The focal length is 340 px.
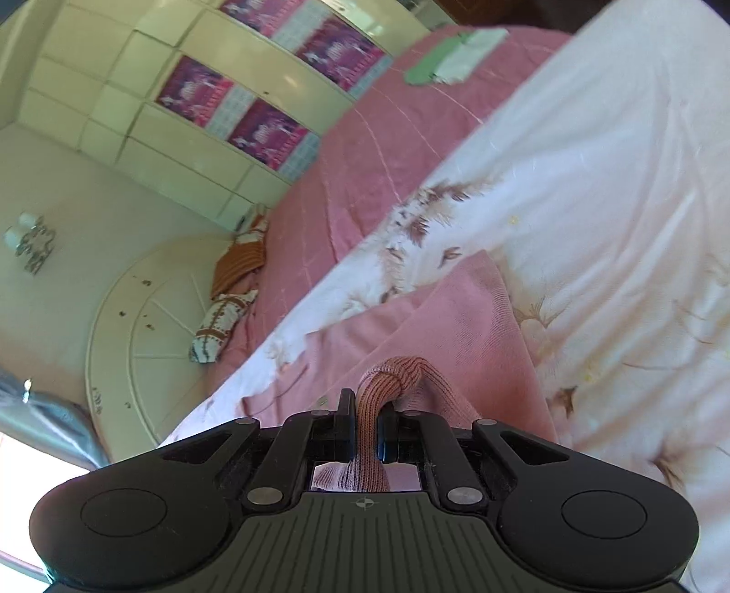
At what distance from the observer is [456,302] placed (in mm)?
241

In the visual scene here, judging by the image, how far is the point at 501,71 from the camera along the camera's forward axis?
712 mm

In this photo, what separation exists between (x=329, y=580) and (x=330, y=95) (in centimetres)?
240.5

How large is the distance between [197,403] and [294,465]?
62.83 inches

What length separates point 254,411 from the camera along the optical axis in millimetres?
439

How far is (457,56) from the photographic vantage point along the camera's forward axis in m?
0.91

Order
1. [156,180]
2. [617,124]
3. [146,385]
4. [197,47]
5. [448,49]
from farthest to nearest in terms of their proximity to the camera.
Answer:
1. [156,180]
2. [197,47]
3. [146,385]
4. [448,49]
5. [617,124]

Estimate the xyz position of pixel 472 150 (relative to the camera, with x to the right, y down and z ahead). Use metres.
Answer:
(0.105, -0.163, 0.297)

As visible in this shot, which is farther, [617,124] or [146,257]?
[146,257]

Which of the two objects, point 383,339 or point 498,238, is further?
point 383,339

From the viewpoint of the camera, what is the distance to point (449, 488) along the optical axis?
60 mm

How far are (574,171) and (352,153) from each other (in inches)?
46.98

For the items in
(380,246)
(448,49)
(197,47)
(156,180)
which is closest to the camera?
(380,246)

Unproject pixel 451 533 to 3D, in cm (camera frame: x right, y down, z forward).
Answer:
(1.4, 3.7, 4.8)

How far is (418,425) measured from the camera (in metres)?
0.10

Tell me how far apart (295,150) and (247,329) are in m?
1.40

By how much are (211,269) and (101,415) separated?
3.962 feet

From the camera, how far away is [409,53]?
133.1cm

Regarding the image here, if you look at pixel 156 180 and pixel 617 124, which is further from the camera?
pixel 156 180

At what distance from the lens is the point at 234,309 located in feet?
4.85

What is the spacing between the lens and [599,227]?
178mm

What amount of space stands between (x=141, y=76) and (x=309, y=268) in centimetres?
191.6

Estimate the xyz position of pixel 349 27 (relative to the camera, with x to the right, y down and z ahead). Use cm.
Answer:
(-10.6, -183.1, 158.8)
